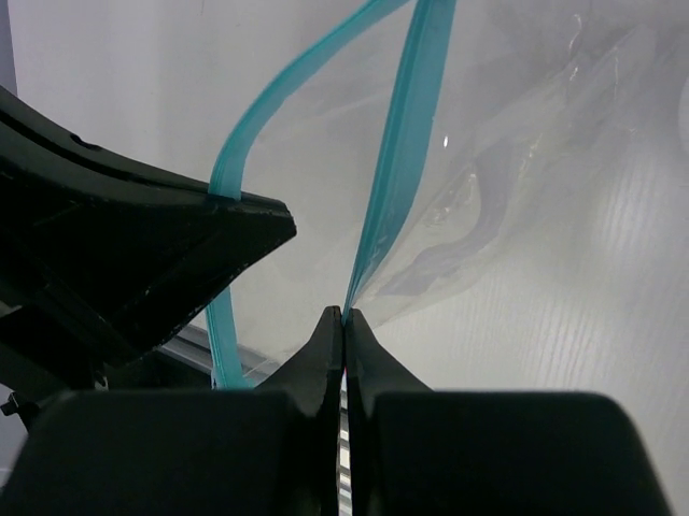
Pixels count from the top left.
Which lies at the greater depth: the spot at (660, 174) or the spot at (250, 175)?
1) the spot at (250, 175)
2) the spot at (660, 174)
1) the spot at (250, 175)
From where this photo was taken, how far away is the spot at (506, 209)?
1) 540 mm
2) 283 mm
2) 283 mm
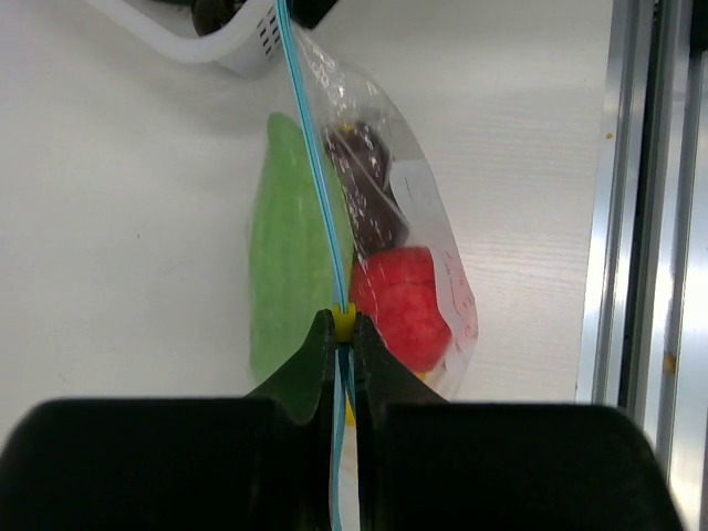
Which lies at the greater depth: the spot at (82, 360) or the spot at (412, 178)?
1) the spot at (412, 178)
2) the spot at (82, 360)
2) the spot at (82, 360)
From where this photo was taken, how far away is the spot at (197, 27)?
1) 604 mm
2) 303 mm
2) 303 mm
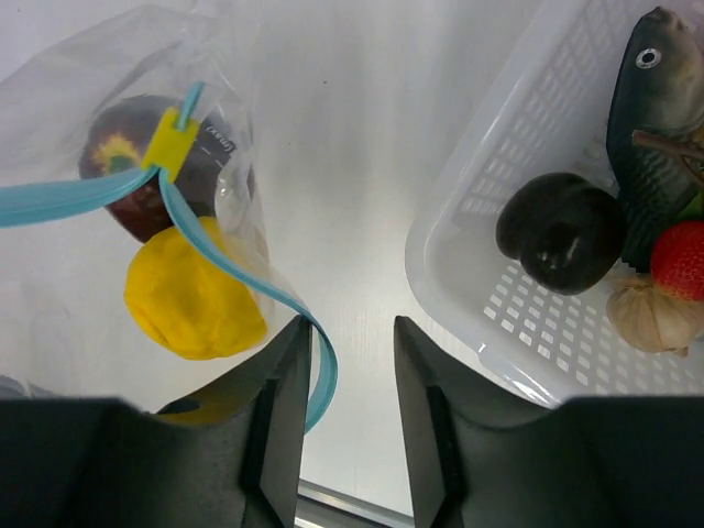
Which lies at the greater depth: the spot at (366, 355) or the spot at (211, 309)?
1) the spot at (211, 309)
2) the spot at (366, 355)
2) the spot at (366, 355)
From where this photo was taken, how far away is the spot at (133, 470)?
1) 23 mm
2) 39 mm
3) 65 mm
2) 39 mm
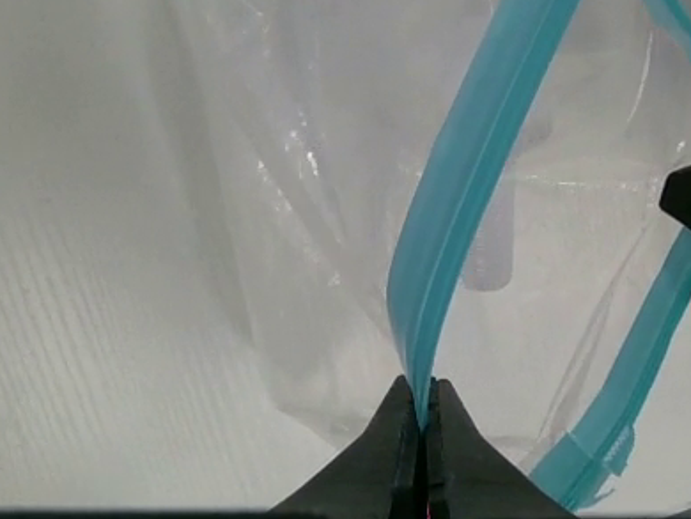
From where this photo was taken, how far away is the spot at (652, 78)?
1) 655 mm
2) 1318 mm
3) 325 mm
3) 325 mm
